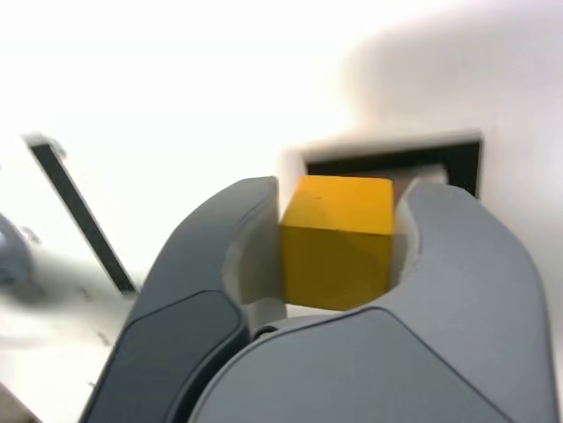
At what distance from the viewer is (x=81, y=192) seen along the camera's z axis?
25.3 centimetres

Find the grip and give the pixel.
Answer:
(466, 273)

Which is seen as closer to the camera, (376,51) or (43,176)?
(376,51)

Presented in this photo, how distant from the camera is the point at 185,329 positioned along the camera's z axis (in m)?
0.068

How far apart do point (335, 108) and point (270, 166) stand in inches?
2.07

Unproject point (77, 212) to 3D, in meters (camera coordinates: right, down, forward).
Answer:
(-0.156, 0.001, 0.264)

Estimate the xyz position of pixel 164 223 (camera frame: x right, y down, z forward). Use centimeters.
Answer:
(-8.4, 0.8, 25.4)

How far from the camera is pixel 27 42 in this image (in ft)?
0.652

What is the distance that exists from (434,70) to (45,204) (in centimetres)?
28.5

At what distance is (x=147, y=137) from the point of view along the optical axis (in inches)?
8.59

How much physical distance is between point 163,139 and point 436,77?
16.0cm

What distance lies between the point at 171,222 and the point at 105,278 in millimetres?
102

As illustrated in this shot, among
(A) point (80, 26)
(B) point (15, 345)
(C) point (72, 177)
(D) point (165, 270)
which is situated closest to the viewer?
(D) point (165, 270)

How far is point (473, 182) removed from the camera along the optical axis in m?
0.195

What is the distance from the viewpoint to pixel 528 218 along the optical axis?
0.201 m

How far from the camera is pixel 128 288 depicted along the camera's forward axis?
0.304 meters

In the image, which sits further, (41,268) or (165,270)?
(41,268)

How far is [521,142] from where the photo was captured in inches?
7.04
